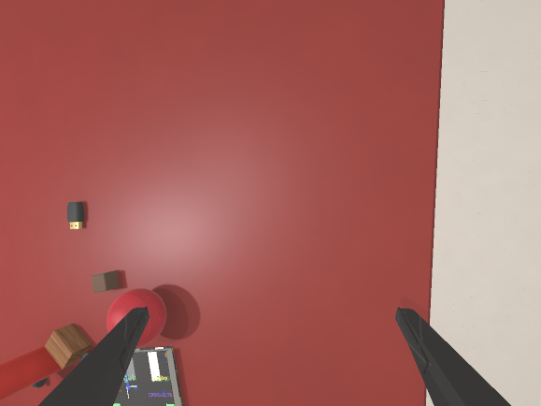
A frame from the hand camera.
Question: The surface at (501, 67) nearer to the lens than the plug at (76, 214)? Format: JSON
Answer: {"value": false}

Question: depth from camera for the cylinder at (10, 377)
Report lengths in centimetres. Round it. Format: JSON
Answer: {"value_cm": 31}

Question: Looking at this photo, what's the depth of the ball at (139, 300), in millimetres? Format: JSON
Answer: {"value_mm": 287}

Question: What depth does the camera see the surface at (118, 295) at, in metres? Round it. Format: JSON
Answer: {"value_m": 0.35}

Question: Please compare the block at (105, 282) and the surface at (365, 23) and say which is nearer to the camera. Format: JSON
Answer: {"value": "surface at (365, 23)"}

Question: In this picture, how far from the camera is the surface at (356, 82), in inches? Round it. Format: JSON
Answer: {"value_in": 11}

